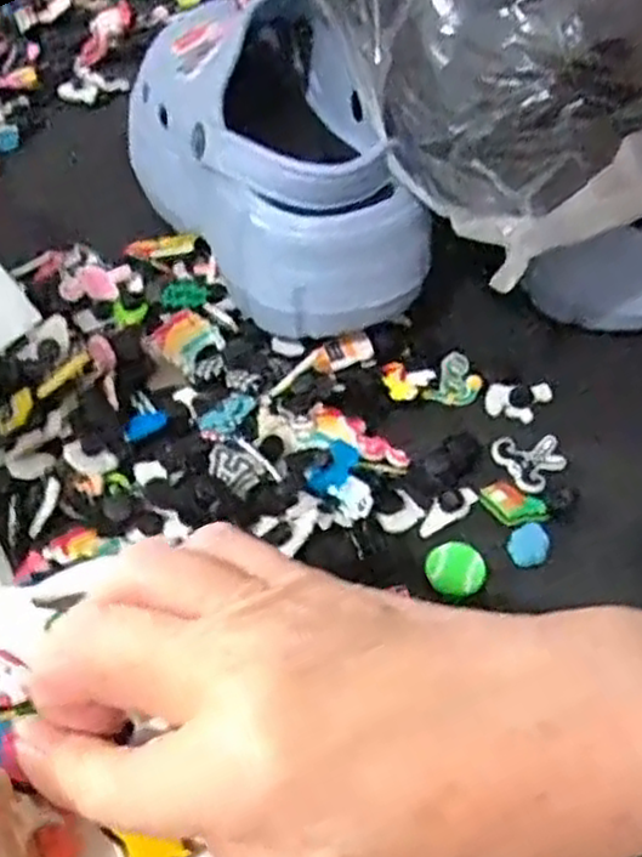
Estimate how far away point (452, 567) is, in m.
0.353
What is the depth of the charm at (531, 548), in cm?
36.2
